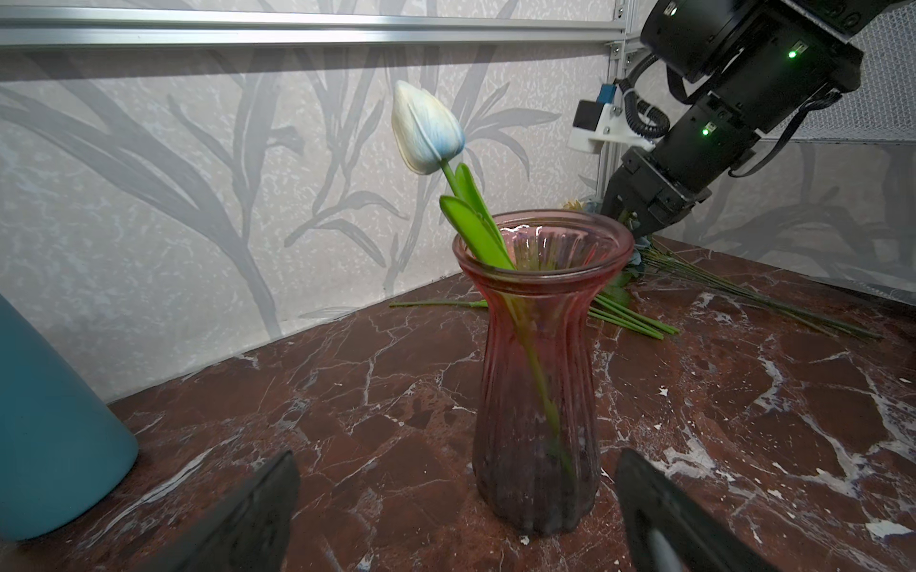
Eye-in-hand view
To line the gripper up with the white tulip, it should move one inch left and three inches up.
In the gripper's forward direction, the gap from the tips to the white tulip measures five inches.
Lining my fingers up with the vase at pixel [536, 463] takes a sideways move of two inches right.
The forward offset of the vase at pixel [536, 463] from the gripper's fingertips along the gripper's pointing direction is three inches.
